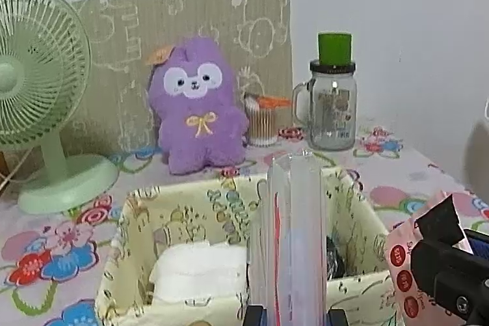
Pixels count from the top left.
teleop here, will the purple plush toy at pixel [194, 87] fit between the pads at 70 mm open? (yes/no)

no

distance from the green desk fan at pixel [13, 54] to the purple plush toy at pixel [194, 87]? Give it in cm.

About 27.5 cm, straight-line.

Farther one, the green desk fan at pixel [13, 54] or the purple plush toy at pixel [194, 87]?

The purple plush toy, it's more distant.

